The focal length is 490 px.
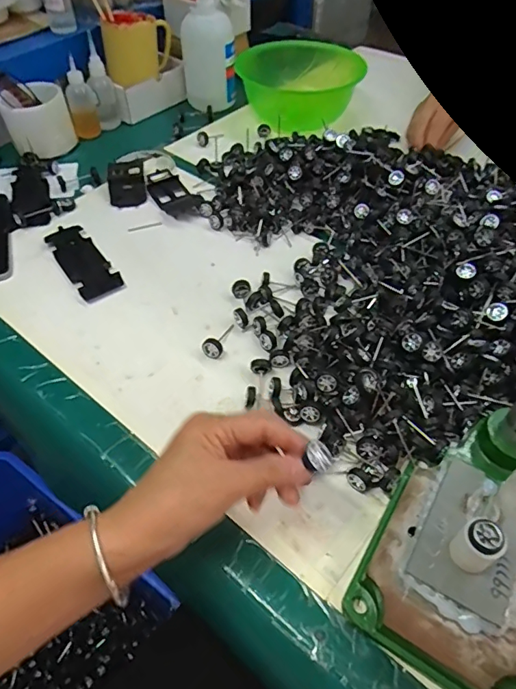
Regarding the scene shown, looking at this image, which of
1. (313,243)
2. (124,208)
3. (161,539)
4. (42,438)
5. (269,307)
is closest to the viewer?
(161,539)

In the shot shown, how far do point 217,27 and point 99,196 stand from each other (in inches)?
12.75

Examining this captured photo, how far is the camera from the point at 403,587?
31.9cm

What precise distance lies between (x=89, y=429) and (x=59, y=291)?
0.584ft

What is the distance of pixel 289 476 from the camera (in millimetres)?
311

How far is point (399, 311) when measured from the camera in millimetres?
471

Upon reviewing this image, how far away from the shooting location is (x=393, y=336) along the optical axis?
43.9 centimetres

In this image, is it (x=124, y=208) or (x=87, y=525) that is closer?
(x=87, y=525)

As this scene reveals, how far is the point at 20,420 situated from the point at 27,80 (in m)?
0.644

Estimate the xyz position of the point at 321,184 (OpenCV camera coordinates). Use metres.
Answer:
(0.081, -0.204, 0.627)

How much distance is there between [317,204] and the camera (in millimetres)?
616

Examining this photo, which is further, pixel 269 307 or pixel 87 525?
pixel 269 307

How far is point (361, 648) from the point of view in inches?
12.86

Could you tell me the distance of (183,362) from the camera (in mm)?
474

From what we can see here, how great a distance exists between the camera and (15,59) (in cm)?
70.5

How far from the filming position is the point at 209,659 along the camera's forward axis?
54.4 centimetres

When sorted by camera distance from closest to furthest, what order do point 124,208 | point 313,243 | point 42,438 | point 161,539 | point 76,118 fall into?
1. point 161,539
2. point 313,243
3. point 124,208
4. point 76,118
5. point 42,438

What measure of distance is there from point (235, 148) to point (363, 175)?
200 mm

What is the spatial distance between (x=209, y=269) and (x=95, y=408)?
206mm

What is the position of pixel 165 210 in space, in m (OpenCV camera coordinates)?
(-0.118, -0.171, 0.629)

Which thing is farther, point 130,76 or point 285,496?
point 130,76

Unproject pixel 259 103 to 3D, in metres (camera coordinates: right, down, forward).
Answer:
(0.003, -0.364, 0.744)

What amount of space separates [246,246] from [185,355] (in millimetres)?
176
